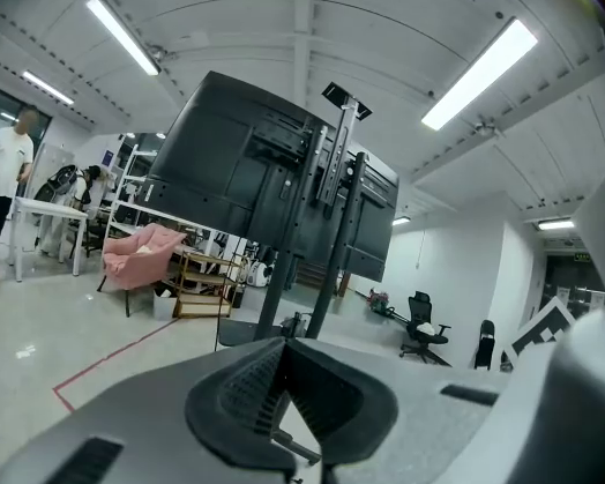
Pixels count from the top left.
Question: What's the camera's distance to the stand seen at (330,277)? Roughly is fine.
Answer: approx. 0.7 m

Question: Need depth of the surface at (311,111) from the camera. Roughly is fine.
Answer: approx. 2.1 m

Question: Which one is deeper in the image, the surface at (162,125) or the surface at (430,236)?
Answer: the surface at (430,236)

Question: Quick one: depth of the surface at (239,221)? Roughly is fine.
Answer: approx. 0.6 m

